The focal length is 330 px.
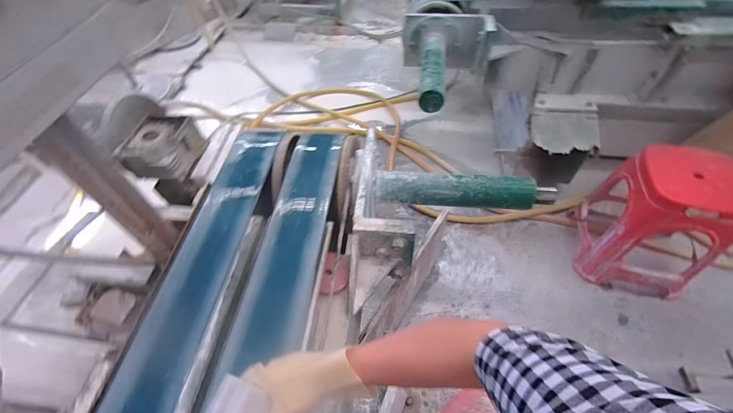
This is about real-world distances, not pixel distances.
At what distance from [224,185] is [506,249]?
1220 millimetres

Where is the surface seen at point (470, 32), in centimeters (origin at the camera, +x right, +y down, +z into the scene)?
(40.9, -68.5, 128.7)

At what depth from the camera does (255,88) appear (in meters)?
2.530

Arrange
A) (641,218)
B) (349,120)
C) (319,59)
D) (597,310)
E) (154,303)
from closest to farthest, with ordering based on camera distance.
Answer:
(154,303) → (641,218) → (597,310) → (349,120) → (319,59)

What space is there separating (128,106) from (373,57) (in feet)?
6.375

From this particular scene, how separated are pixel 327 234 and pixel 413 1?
129.0cm

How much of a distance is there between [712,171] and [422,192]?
0.918 meters

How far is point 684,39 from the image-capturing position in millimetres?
1119

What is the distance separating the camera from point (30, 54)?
27.8 cm

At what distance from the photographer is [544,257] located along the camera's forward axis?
1.421 meters

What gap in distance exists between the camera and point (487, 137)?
2174mm

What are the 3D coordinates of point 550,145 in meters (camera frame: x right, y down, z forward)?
(0.757, -0.251, 1.347)

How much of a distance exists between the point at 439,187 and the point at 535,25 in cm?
91.1

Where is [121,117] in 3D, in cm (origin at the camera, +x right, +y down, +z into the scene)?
(-57.1, -20.8, 76.3)

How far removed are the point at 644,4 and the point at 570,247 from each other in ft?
3.000

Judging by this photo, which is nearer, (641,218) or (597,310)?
(641,218)

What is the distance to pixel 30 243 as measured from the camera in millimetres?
1614

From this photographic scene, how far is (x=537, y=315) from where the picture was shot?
51.49 inches

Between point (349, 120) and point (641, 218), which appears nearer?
point (641, 218)

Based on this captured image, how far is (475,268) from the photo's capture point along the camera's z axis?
1.432m

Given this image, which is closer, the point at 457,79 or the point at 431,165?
the point at 431,165

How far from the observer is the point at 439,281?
1396mm

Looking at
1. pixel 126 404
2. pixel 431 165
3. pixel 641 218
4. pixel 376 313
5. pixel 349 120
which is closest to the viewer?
pixel 126 404
